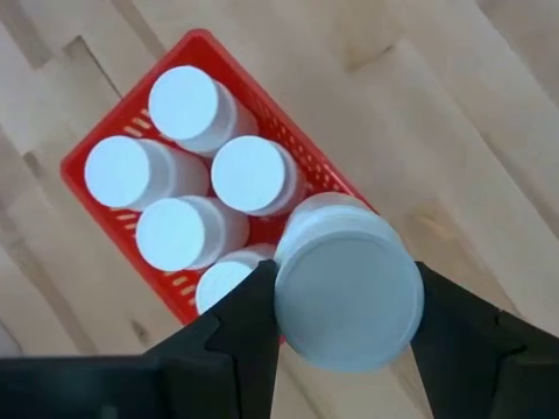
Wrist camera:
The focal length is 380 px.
Operator: More than 10 cm between the camera and pixel (486, 189)?
Robot: Yes
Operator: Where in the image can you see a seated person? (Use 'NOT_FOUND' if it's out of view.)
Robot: NOT_FOUND
Operator: What's the z-distance of pixel (468, 105) from the camera in centimeters?
Robot: 22.5 cm
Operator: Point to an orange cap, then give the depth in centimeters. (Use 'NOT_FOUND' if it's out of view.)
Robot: NOT_FOUND
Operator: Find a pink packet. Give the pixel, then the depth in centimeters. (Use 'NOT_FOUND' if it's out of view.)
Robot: NOT_FOUND
